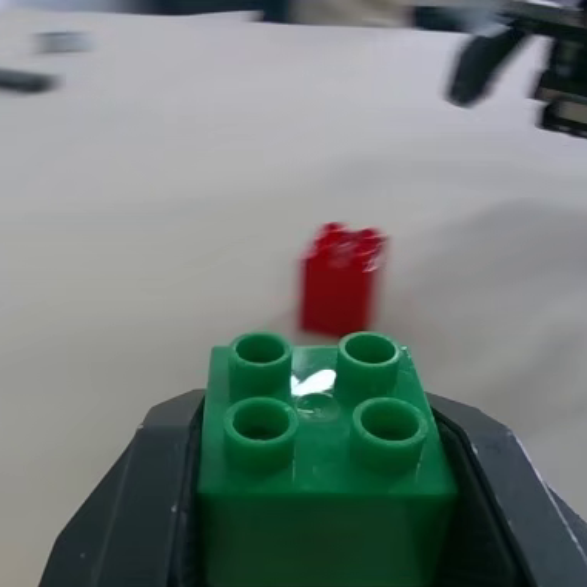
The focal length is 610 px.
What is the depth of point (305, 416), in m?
0.080
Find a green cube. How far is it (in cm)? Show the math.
Location: (325, 487)
Edges: (201, 497), (455, 497)
Apparent span = 455 - 201 = 254 px
True span ≈ 2.9 cm
Depth = focal length × true span / apparent span = 610 × 2.9 / 254 = 7.0 cm
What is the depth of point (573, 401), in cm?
23.2
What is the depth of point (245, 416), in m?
0.075
